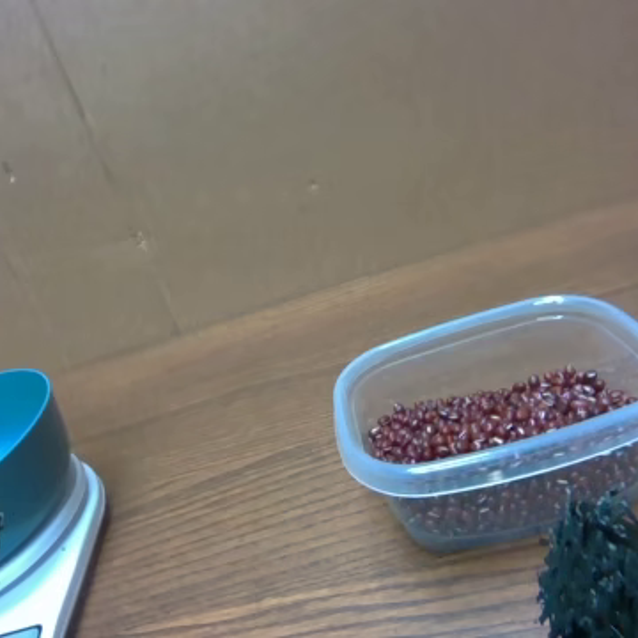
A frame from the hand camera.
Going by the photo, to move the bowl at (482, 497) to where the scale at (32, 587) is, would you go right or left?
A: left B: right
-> A
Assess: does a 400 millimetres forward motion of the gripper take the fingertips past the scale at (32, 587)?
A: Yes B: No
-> A
